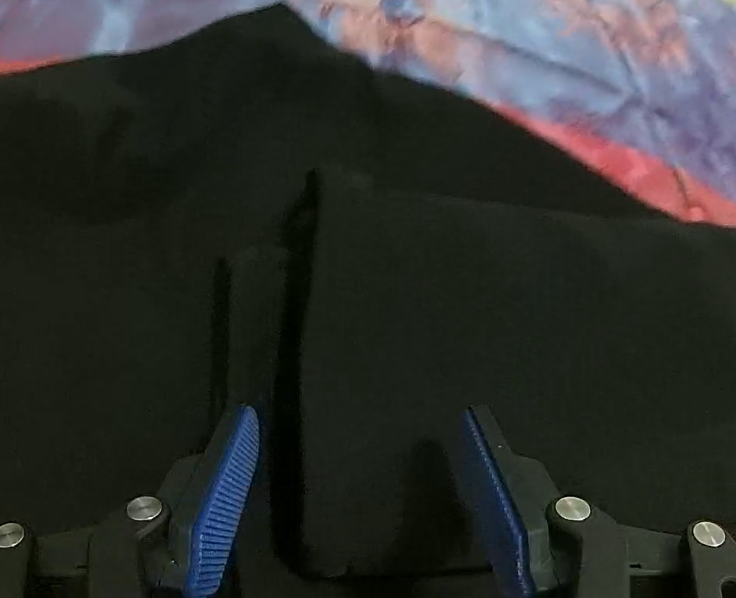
Work out how far the point at x=161, y=565 is from the camera's viewpoint.
[A] 6.6 cm
[B] 11.8 cm
[C] 3.7 cm
[A] 6.6 cm
Which has the larger depth value, the point at x=201, y=202 or the point at x=723, y=229?
[A] the point at x=723, y=229
[B] the point at x=201, y=202
[A] the point at x=723, y=229
Can you estimate how far the point at x=446, y=268 is from the point at x=318, y=485?
[A] 8.1 cm
[B] 12.5 cm
[C] 19.3 cm
[D] 29.8 cm
[A] 8.1 cm
Identify whichever of the point at x=318, y=485 and the point at x=446, y=268 lies farther from the camera.
[A] the point at x=446, y=268
[B] the point at x=318, y=485
[A] the point at x=446, y=268
